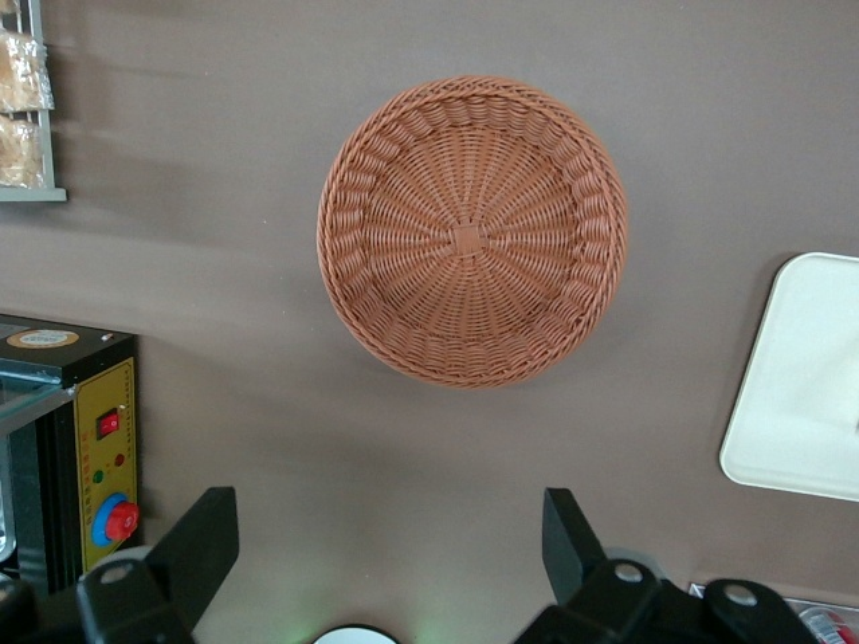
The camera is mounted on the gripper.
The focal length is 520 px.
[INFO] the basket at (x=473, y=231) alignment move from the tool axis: right: 5.5 centimetres, then up: 8.9 centimetres
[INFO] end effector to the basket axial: 38.8 centimetres
